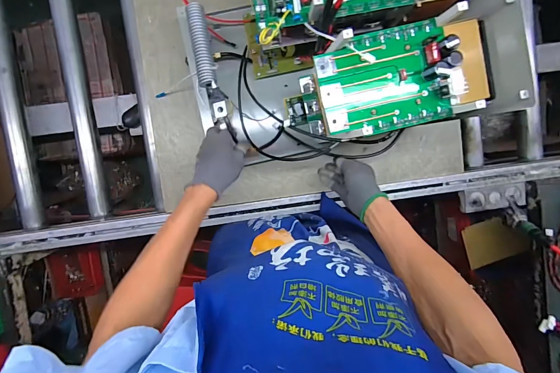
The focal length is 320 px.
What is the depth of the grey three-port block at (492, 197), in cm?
77.8
